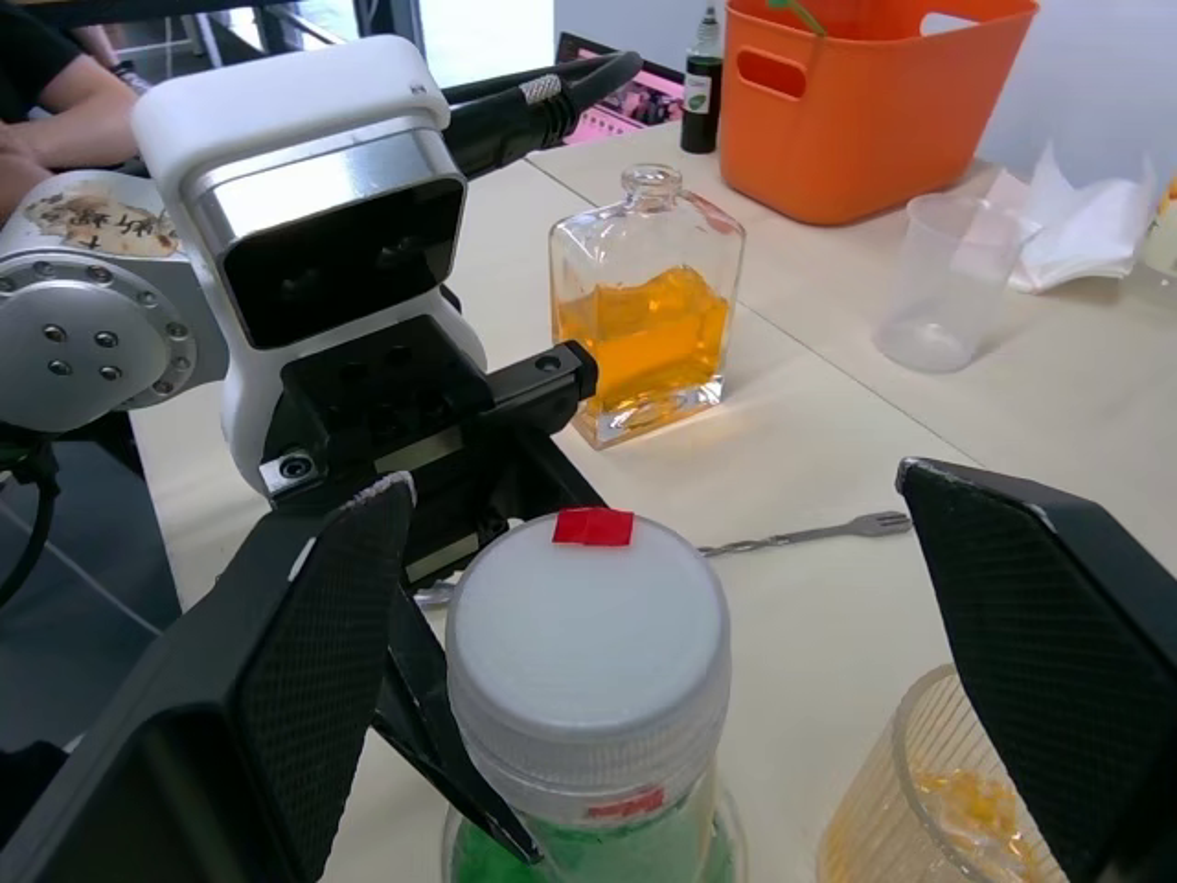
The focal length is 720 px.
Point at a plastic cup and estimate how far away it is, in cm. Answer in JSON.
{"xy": [940, 284], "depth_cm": 43.0}
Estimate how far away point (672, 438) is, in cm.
41.6
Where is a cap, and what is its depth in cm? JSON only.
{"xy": [591, 628], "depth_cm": 9.0}
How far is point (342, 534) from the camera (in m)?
0.08
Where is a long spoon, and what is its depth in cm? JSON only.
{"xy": [791, 538], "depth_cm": 35.8}
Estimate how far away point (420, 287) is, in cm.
14.2
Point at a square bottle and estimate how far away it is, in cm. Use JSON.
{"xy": [646, 333], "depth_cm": 37.9}
